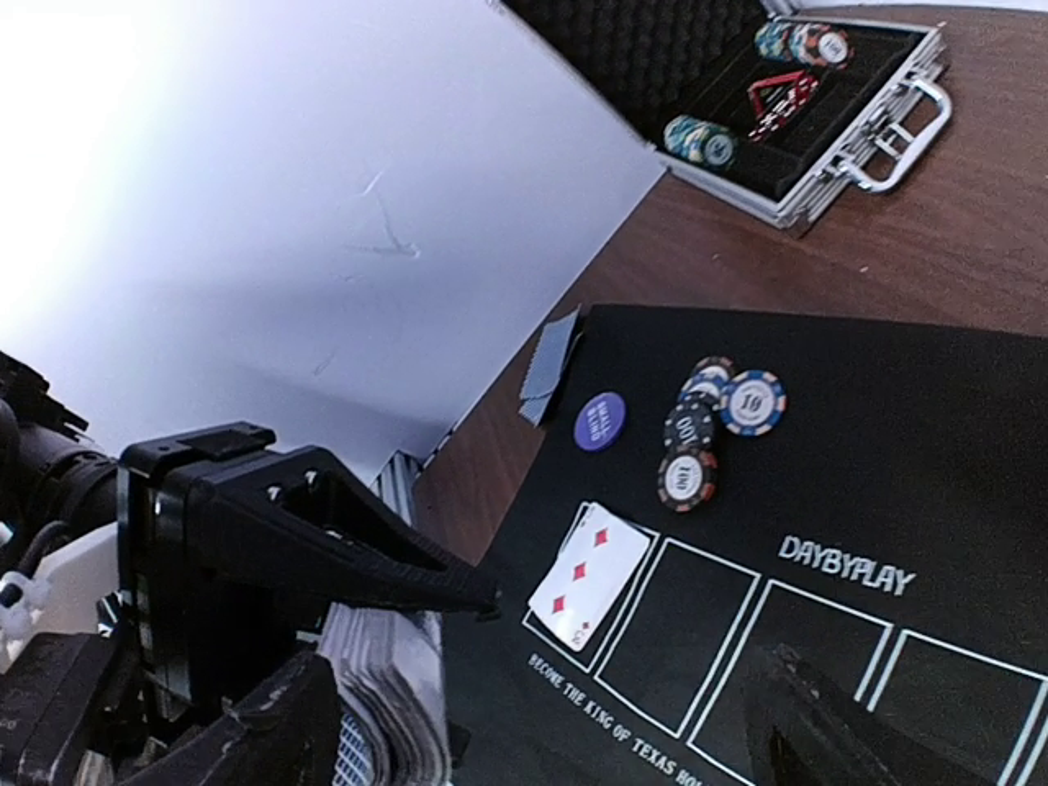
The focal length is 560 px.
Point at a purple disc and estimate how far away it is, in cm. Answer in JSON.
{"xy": [601, 420], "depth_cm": 40.2}
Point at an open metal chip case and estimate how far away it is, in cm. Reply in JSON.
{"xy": [803, 115], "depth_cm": 37.8}
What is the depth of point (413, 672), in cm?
10.8
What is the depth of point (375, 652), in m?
0.11
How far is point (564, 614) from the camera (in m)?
0.33
